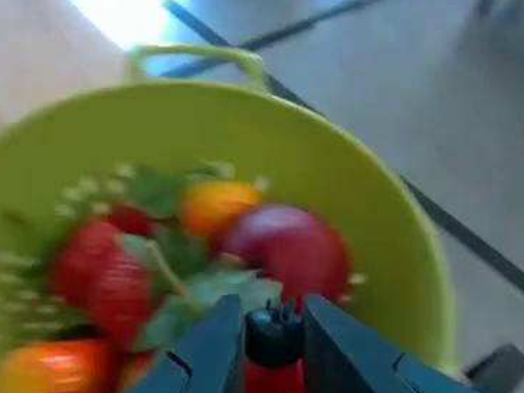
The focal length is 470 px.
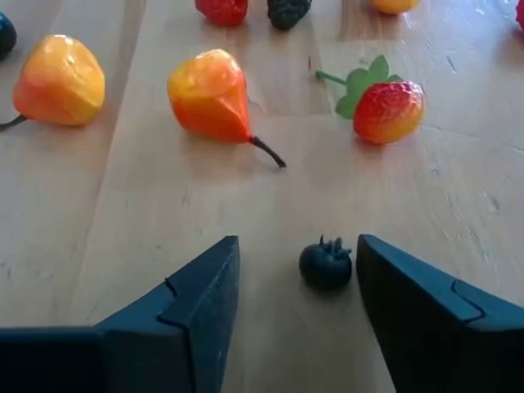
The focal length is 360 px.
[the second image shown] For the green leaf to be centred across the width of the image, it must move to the left.
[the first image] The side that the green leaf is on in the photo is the left.
